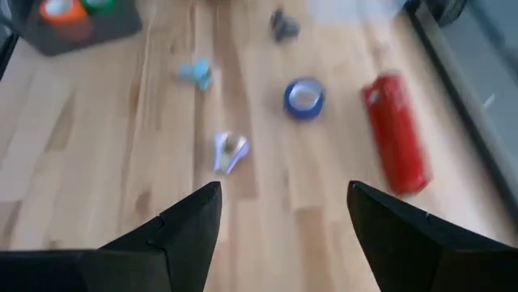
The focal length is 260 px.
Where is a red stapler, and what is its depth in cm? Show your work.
Pixel: (397, 133)
Opposite edges: (379, 76), (414, 194)
Apparent size = sqrt((414 - 379)^2 + (194 - 76)^2) = 123 px
Real size: about 17.3 cm
Distance from the camera = focal length * real size / apparent size = 260 * 17.3 / 123 = 36.6 cm
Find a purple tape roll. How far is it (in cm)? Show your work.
Pixel: (305, 96)
Opposite edges: (284, 99), (324, 99)
Apparent size = 324 - 284 = 40 px
Real size: about 6.1 cm
Distance from the camera = focal length * real size / apparent size = 260 * 6.1 / 40 = 39.6 cm
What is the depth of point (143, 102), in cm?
41.5
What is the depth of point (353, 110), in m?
0.415
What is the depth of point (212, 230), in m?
0.091
